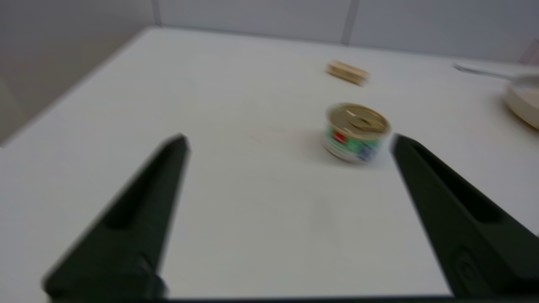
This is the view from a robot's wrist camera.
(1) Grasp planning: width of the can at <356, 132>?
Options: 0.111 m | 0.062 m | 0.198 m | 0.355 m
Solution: 0.062 m
